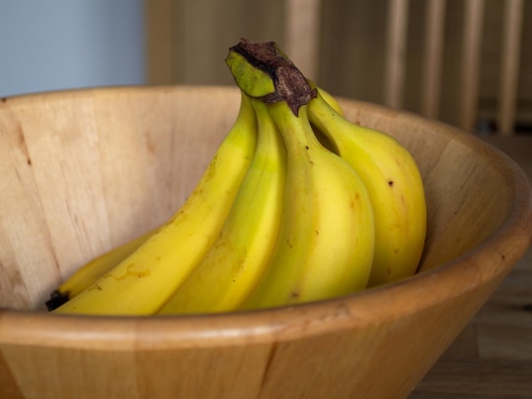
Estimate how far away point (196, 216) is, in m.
0.500
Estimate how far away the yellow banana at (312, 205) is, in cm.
42.3
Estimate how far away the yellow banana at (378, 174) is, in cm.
48.2
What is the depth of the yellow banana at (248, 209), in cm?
45.6
